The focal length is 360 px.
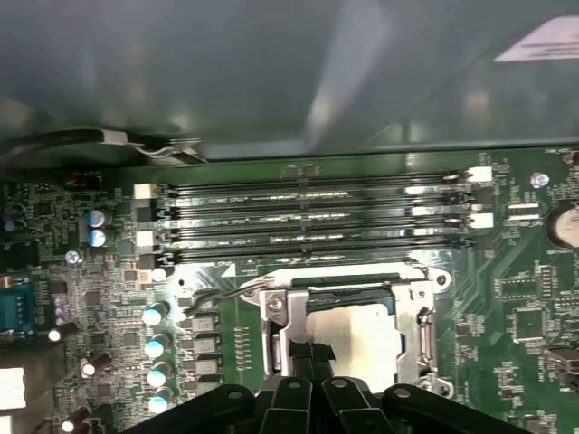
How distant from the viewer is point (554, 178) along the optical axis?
0.589 ft

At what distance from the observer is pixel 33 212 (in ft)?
0.56

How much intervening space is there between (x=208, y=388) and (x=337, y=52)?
16.1cm

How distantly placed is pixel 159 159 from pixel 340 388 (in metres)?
0.12

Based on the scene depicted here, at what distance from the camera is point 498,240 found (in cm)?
18.0

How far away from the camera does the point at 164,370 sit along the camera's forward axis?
6.69 inches

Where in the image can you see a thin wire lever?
[223, 296]

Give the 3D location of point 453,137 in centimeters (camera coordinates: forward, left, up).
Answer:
(15.9, -7.4, 3.8)

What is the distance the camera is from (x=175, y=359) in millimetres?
175

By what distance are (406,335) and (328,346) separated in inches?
1.59

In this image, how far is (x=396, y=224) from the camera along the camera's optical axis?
17.5 cm

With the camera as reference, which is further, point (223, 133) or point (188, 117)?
point (223, 133)

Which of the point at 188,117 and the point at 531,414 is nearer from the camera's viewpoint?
the point at 188,117

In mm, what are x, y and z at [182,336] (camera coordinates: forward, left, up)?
(175, 52, -56)

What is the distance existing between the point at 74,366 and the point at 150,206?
0.09 meters

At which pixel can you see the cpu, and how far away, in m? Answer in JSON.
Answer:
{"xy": [362, 330], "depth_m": 0.170}

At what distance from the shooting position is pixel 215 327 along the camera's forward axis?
174 mm

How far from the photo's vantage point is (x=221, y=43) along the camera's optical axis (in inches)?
2.71

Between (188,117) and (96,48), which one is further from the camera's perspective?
(188,117)
